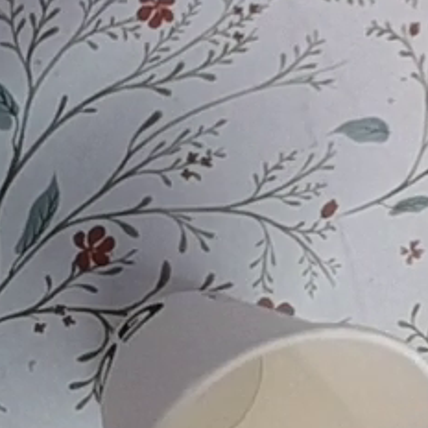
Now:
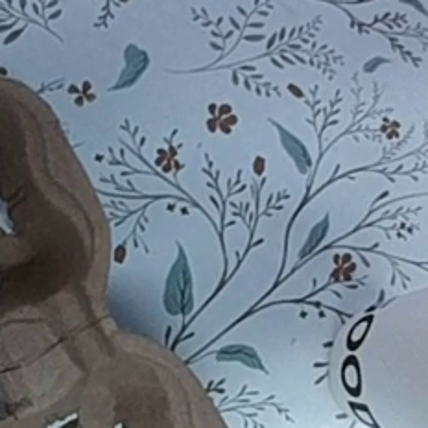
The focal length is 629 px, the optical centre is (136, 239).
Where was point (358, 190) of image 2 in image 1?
[105, 126]
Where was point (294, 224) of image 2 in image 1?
[1, 208]
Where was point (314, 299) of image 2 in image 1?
[53, 304]
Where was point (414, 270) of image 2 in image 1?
[220, 219]
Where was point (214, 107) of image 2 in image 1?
out of view
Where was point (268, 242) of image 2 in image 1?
out of view
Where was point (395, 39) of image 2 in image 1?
out of view
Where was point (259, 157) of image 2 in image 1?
out of view
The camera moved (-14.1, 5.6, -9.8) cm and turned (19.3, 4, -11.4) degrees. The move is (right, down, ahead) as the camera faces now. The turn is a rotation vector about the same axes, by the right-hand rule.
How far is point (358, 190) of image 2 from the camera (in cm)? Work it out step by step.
In image 1: (105, 126)
Lens distortion: too large to triangulate
Depth by eye ≈ 31.4 cm
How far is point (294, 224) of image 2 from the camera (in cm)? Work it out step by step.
In image 1: (1, 208)
Lens distortion: small
Without the rotation = (1, 208) rotated by (-19.3, -4, 11.4) degrees = (-64, 392)
Disparity in x = -64 − 294 = -358 px
Pixels from centre = -64 − 136 = -200 px
Depth = (focal length × move right − pixels from centre × move ahead) ÷ disparity = (629 × (-14.1) − (-200) × (-9.8)) ÷ (-358) = (-8868.9 − 1960) ÷ (-358) = -10828.9 ÷ (-358) = 30.2 cm
